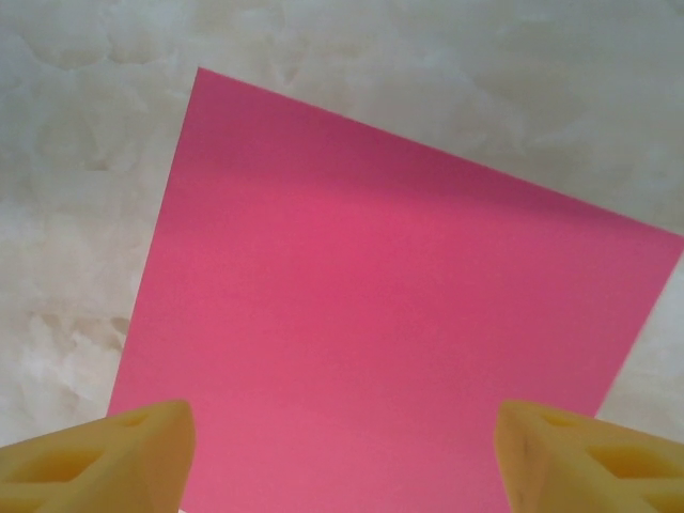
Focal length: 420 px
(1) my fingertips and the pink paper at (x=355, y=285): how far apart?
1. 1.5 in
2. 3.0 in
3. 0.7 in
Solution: 2
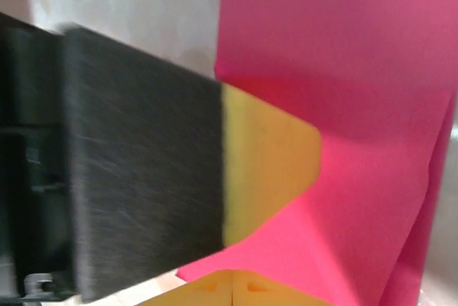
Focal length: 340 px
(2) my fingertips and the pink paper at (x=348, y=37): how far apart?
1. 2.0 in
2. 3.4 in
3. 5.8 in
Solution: 2
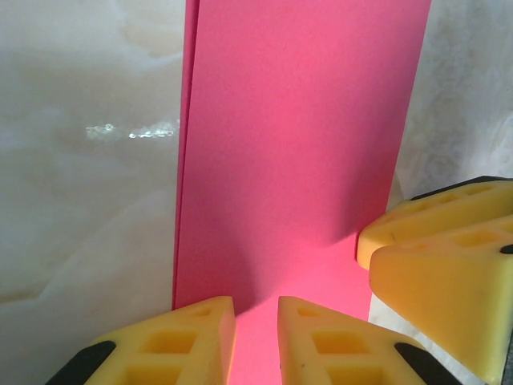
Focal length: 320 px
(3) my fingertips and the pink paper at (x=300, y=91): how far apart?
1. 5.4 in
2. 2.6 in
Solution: 2
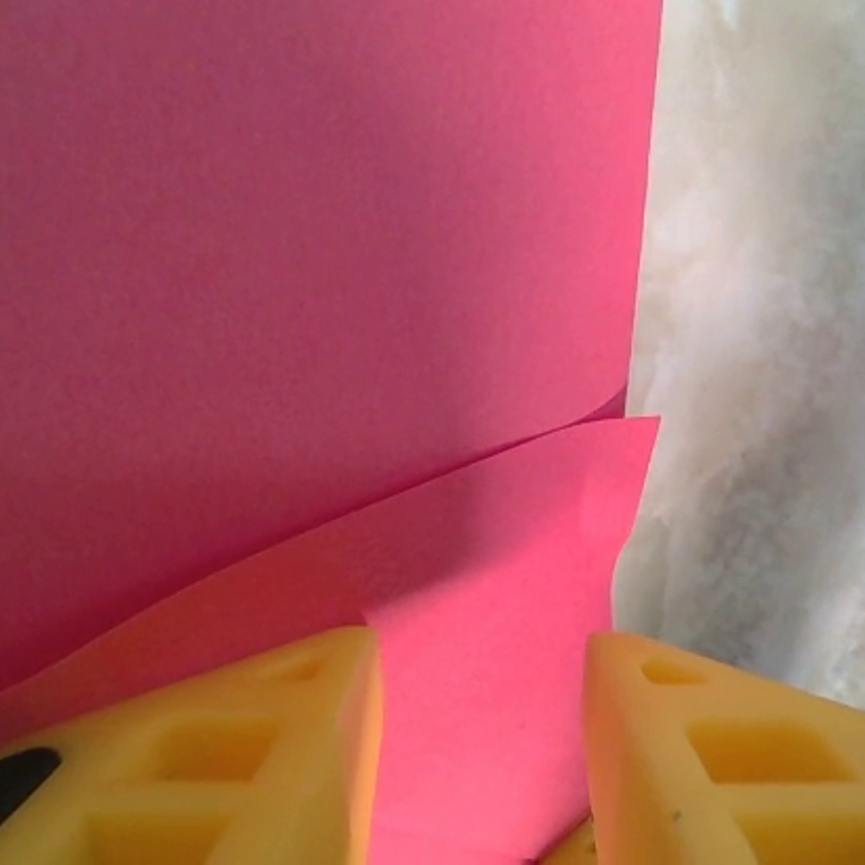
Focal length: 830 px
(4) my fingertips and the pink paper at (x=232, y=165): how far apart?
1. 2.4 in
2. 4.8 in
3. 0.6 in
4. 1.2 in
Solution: 1
